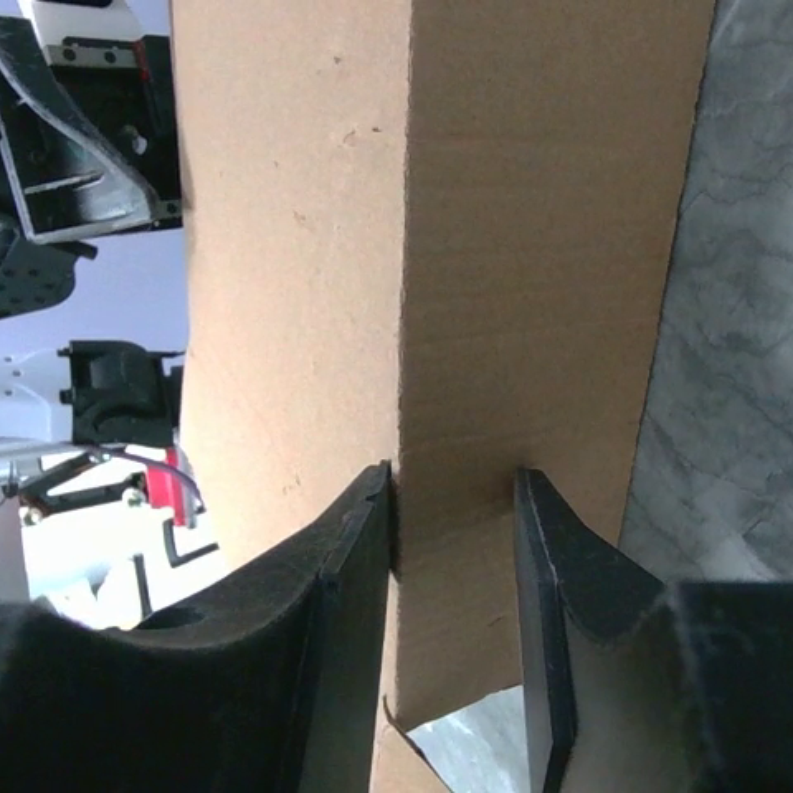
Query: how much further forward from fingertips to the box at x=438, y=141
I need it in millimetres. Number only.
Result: 21
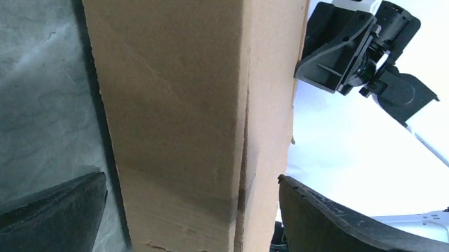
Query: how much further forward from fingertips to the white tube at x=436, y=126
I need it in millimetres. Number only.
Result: 206
